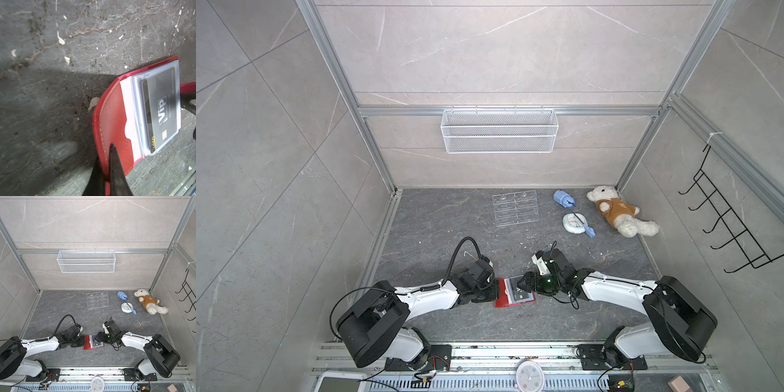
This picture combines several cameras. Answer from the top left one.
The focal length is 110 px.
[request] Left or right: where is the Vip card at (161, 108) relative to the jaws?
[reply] Right
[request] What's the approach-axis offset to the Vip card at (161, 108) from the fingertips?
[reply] 43 mm
